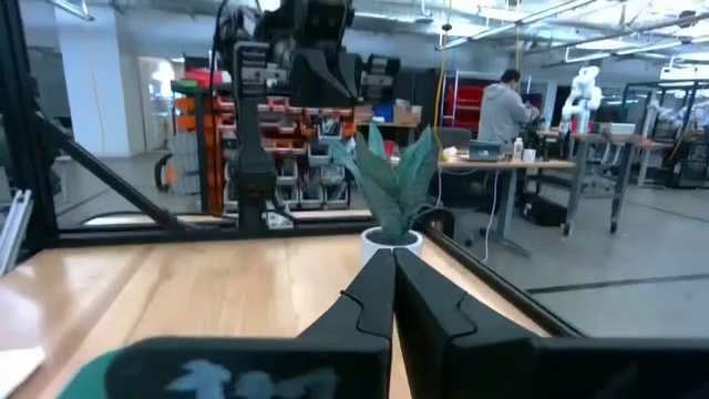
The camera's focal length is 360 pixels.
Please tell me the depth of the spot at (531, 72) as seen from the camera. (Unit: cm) 470 centimeters.
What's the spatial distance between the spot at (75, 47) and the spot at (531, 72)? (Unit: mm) 5672 millimeters.
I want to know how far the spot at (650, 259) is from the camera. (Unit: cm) 270 centimeters.
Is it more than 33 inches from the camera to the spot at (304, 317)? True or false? False.
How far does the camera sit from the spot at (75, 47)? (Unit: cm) 420 centimeters.
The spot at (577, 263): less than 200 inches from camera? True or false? True.
